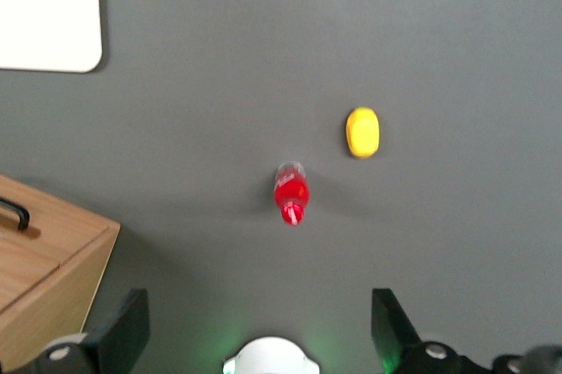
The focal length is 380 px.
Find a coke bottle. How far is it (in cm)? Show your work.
Pixel: (291, 192)
Endpoints: (274, 193), (309, 193)
Apparent span = 309 − 274 = 35 px
Actual span ≈ 4.8 cm
Depth = focal length × actual span ÷ apparent span = 380 × 4.8 ÷ 35 = 52.1 cm
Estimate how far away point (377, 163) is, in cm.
65.6
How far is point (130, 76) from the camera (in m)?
0.620
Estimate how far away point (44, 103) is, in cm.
63.0
